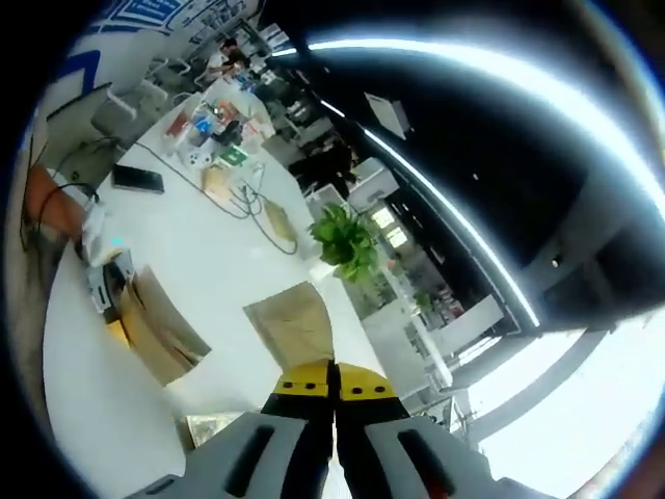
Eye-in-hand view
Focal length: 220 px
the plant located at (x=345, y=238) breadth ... 204 millimeters
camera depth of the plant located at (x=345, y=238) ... 856 millimeters
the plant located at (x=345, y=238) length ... 332 millimeters
